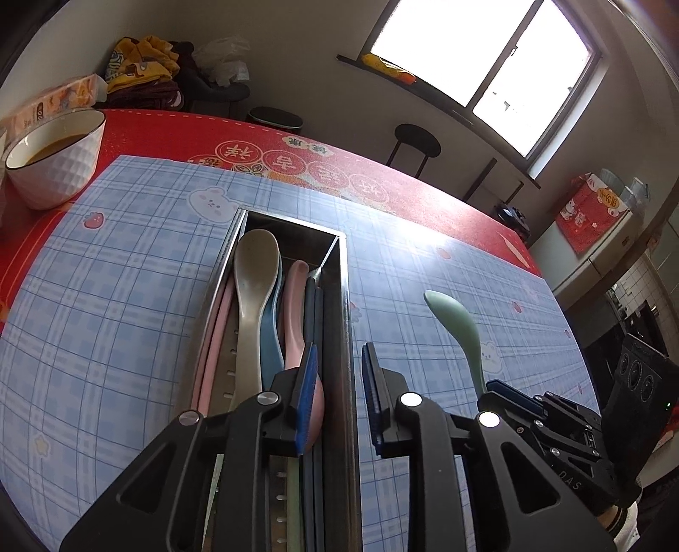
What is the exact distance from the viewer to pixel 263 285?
0.19 m

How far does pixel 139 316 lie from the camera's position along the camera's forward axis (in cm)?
14.7

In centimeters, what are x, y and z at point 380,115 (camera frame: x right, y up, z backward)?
(19.9, 77.3, -102.2)

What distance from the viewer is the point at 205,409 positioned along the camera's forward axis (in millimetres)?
128

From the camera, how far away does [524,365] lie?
294mm

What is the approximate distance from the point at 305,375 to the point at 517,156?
1.94 metres

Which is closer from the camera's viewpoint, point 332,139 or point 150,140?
point 150,140

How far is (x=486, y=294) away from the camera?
1.186 feet

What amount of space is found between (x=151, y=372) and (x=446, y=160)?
4.929 ft

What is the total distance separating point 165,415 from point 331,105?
1.22 m

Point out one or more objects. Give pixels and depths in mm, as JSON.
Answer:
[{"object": "steel utensil tray", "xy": [344, 322], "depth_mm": 171}, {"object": "pink spoon", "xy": [297, 314], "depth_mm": 190}]

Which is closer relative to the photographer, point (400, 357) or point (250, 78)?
point (400, 357)

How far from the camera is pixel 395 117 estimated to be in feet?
3.39

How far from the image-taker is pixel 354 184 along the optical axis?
1.306 feet

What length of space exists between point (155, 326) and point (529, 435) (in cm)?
26.0

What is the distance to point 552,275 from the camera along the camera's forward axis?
1403mm

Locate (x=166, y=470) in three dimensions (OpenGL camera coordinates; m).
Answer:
(-0.045, -0.050, -0.044)

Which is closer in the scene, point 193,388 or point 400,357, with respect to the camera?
point 193,388
